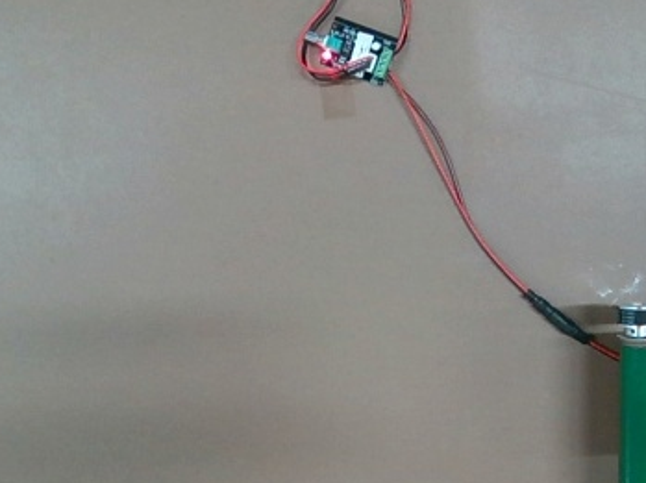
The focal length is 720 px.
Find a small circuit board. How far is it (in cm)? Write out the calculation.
Location: (348, 41)
Endpoints: (325, 39), (389, 62)
Size in pixels = √((389 − 325)² + (62 − 39)²) = 68 px
Physical size ≈ 4.9 cm
Distance from the camera = focal length × physical size ÷ size in pixels = 720 × 4.9 ÷ 68 = 51.9 cm
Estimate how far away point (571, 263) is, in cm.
53.7
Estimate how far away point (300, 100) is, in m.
0.53
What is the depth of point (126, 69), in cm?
53.3
